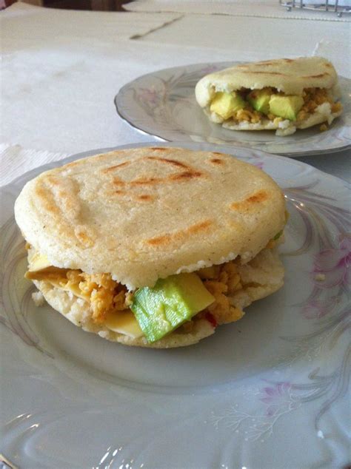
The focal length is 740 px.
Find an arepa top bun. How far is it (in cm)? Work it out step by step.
Position in the image: (150, 213)
Endpoints: (17, 217), (283, 206)
Size in the image = sqrt((283 - 17)^2 + (217 - 206)^2) = 266 px
True size ≈ 10.8 cm
Depth = focal length * true size / size in the image = 740 * 10.8 / 266 = 30.0 cm
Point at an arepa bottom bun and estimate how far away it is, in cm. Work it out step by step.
Position in the image: (201, 328)
Endpoints: (65, 316), (281, 285)
Size in the image = sqrt((281 - 65)^2 + (316 - 285)^2) = 218 px
True size ≈ 8.9 cm
Depth = focal length * true size / size in the image = 740 * 8.9 / 218 = 30.2 cm
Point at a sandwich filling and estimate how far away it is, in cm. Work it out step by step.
Position in the image: (155, 300)
Endpoints: (26, 276), (277, 287)
Size in the image = sqrt((277 - 26)^2 + (287 - 276)^2) = 251 px
True size ≈ 9.8 cm
Depth = focal length * true size / size in the image = 740 * 9.8 / 251 = 28.9 cm
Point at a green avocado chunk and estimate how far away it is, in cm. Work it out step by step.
Position in the image: (169, 304)
Endpoints: (138, 321), (203, 285)
Size in the image = sqrt((203 - 138)^2 + (321 - 285)^2) = 74 px
True size ≈ 2.8 cm
Depth = focal length * true size / size in the image = 740 * 2.8 / 74 = 28.0 cm
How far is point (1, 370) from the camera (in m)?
0.27
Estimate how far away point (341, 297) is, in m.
0.31
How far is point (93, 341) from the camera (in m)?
0.29
